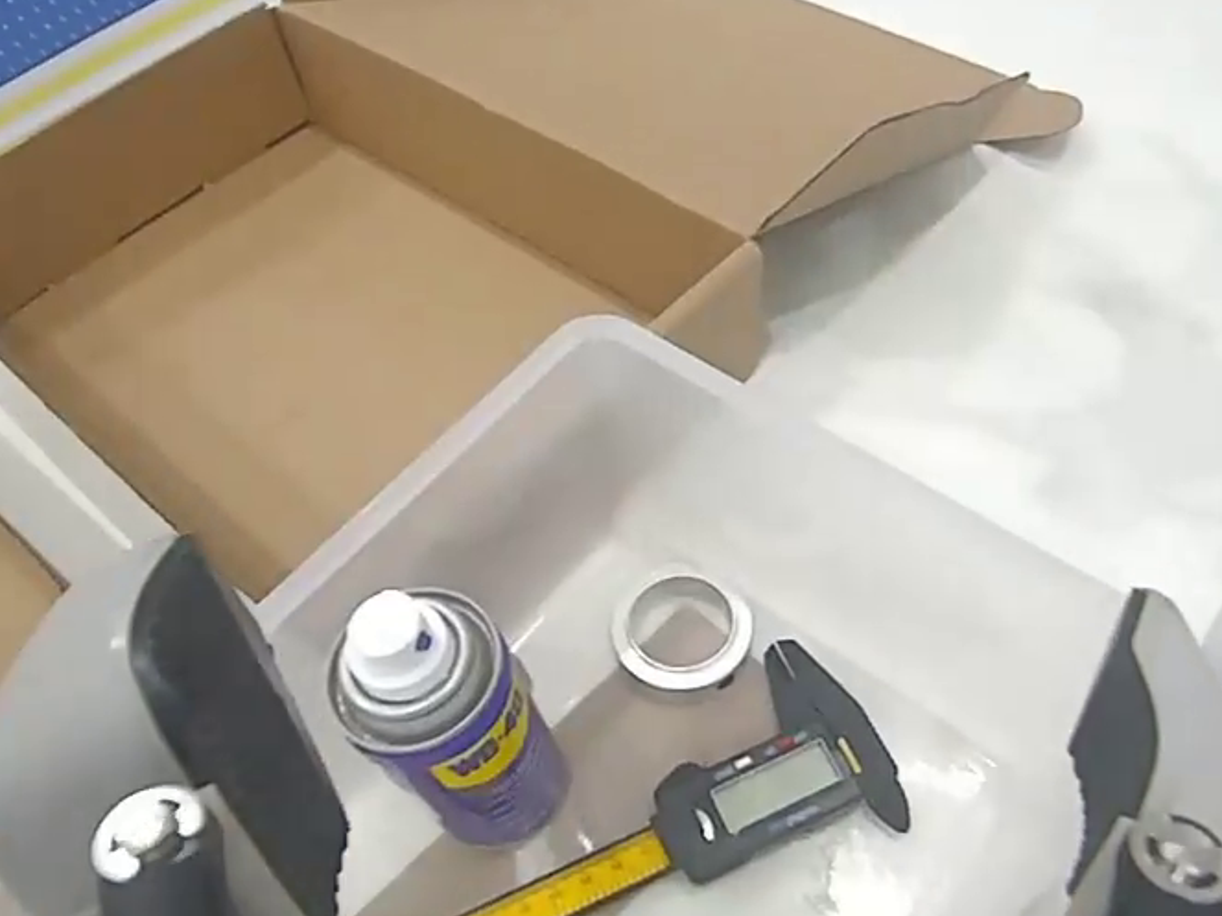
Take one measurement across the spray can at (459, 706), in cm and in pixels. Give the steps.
Real span ≈ 4.2 cm
Edge pixels: (394, 778), (511, 651)
Span in pixels = sqrt((511 - 394)^2 + (778 - 651)^2) = 173 px
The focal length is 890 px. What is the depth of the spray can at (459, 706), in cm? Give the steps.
Distance from the camera = focal length * real span / span in pixels = 890 * 4.2 / 173 = 21.6 cm
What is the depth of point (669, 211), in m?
0.35
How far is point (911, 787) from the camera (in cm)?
28.9
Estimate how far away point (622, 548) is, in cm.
34.2
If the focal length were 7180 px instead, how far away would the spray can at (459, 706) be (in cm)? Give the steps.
Distance from the camera = focal length * real span / span in pixels = 7180 * 4.2 / 173 = 174.3 cm
